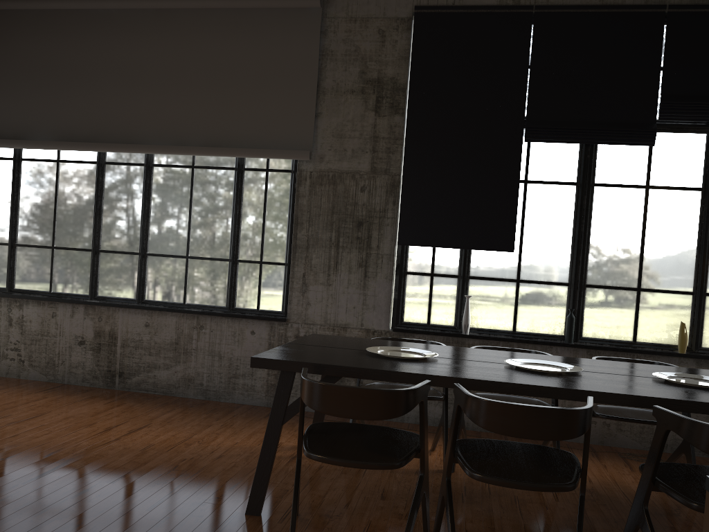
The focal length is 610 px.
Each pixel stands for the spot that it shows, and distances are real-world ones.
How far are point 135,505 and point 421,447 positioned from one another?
188 centimetres

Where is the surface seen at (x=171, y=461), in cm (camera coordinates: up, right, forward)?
(-137, -143, 479)

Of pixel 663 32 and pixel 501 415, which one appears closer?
pixel 501 415

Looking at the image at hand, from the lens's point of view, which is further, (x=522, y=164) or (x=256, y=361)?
(x=522, y=164)

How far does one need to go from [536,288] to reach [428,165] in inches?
67.5

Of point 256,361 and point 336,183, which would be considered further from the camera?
point 336,183

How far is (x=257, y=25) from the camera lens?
6.71 m

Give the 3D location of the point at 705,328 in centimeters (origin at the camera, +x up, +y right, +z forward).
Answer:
(-43, 350, 611)

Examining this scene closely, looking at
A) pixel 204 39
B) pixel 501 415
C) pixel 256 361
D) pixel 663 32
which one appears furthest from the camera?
pixel 204 39

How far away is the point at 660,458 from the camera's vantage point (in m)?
3.23

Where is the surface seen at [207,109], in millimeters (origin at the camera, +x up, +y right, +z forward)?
(1973, -1643, 6855)

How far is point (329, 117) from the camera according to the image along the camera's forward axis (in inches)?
262

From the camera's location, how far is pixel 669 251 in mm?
6160

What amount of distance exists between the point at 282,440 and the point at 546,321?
2.95 metres

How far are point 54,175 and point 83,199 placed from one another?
0.48 meters

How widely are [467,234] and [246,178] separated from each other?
100 inches

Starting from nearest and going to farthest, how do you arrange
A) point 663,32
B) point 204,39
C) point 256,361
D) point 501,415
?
point 501,415 → point 256,361 → point 663,32 → point 204,39

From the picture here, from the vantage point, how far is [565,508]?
4.38 m

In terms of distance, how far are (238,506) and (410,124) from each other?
4244 millimetres

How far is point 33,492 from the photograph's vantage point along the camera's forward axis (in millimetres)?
4004

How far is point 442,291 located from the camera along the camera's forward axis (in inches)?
258

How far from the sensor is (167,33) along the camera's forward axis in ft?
22.6

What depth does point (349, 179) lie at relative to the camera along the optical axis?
6.62m
